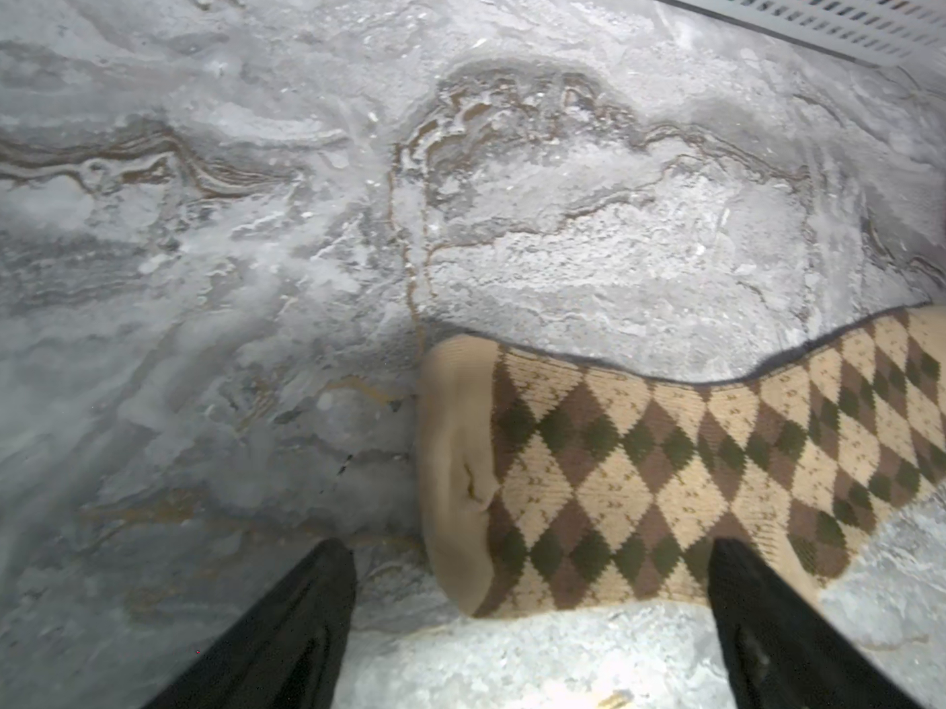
<question>What is the remaining forward travel for the fingers to reach the tan-brown argyle sock at (591,473)? In meters, please. Digits only.</question>
<answer>0.059</answer>
<question>The gripper must shift which way to line up with the tan-brown argyle sock at (591,473), left or right?</question>
<answer>right</answer>
